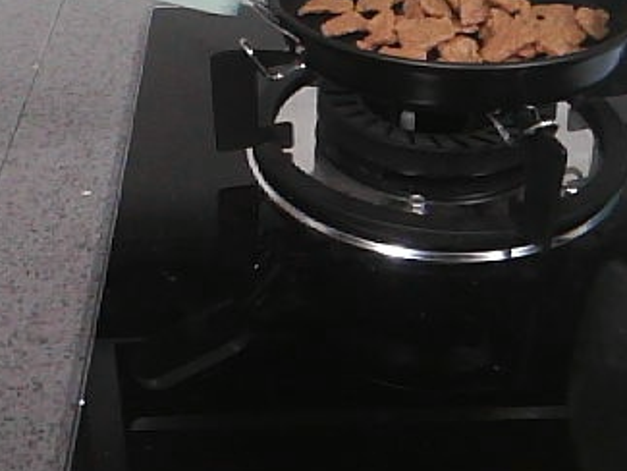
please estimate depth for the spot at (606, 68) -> 36.8 cm
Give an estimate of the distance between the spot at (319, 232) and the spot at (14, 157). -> 16.4 cm
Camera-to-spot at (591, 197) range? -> 41.2 cm
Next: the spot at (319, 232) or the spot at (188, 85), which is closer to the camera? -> the spot at (319, 232)
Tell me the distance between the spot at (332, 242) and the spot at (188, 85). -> 15.9 cm
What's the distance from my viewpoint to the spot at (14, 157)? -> 45.7 cm
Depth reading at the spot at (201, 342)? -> 35.5 cm
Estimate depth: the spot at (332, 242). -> 39.7 cm
